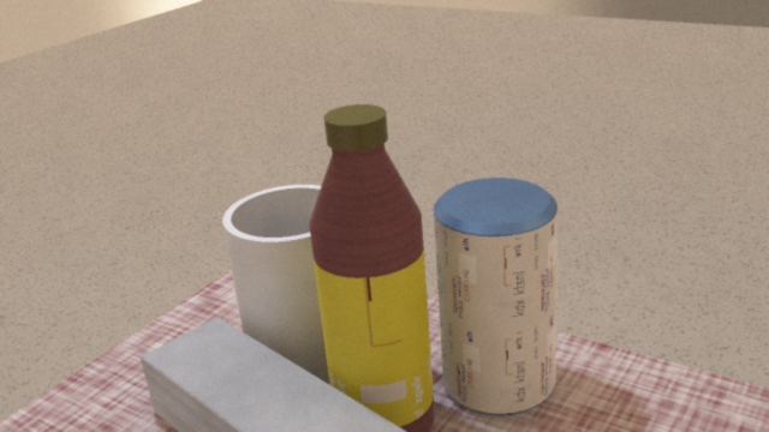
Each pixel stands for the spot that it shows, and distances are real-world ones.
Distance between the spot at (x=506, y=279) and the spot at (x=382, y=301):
66 millimeters
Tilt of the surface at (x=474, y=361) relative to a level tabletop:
90°
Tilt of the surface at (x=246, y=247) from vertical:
0°
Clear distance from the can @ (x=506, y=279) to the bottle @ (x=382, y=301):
10 millimeters
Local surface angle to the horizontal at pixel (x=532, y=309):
90°
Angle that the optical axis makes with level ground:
26°
